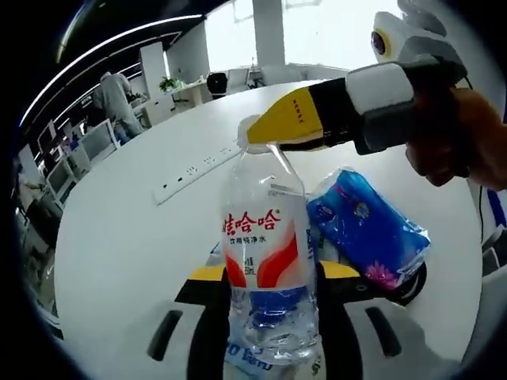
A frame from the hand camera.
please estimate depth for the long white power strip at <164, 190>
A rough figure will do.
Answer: 27 cm.
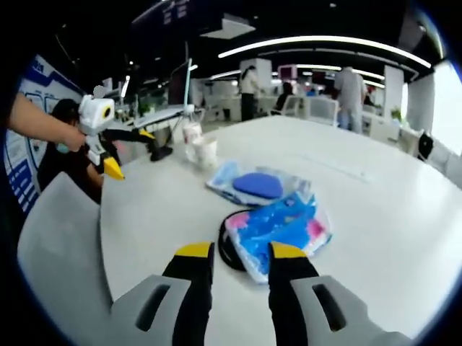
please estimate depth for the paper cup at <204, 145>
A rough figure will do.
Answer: 36 cm.
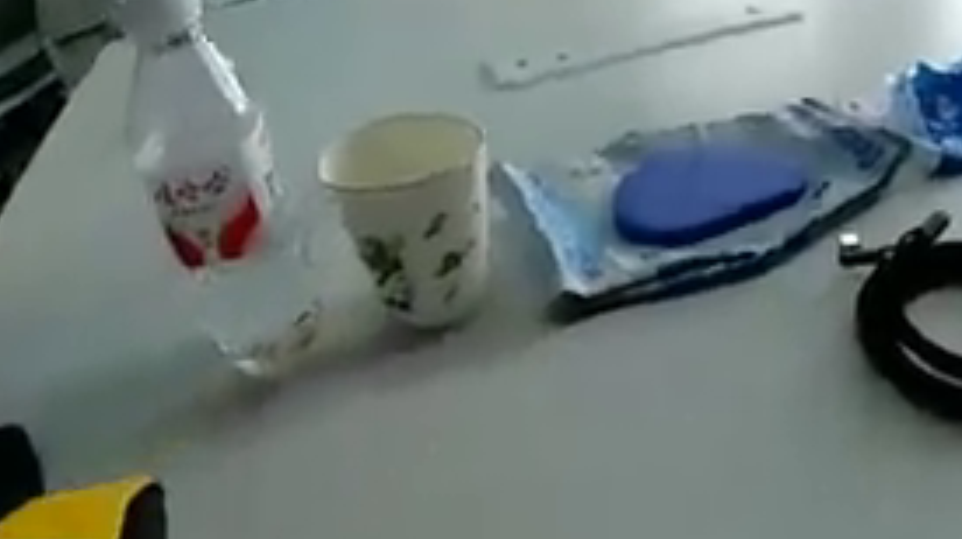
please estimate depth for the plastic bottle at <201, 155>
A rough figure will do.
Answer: 26 cm.
